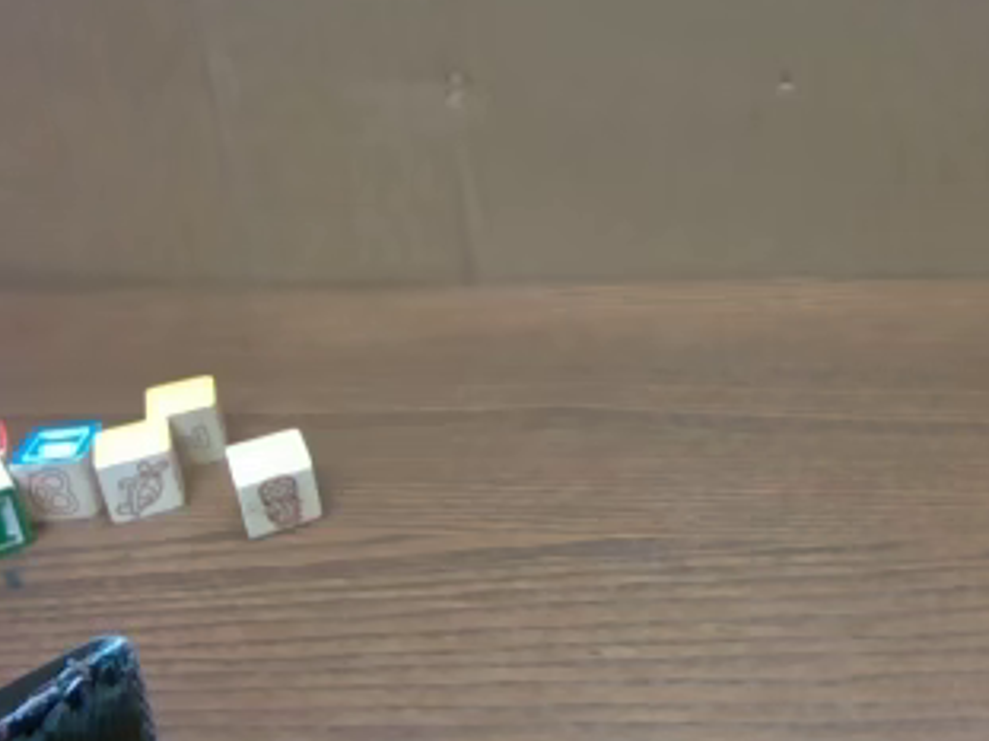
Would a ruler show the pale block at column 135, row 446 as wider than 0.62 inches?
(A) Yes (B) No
A
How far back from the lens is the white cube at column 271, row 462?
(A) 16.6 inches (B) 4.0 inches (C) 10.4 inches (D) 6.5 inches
A
